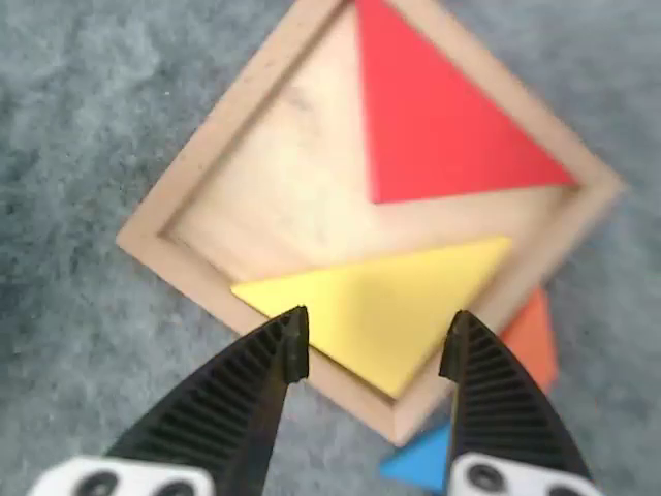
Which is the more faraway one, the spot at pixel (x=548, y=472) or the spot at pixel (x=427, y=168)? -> the spot at pixel (x=427, y=168)
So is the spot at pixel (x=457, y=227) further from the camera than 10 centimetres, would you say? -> yes
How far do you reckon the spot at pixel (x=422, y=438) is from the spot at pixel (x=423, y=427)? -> approximately 0.4 centimetres
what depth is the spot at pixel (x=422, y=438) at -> approximately 17.6 centimetres
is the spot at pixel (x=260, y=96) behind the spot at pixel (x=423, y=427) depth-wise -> no
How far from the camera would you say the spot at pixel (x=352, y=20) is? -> approximately 15.4 centimetres
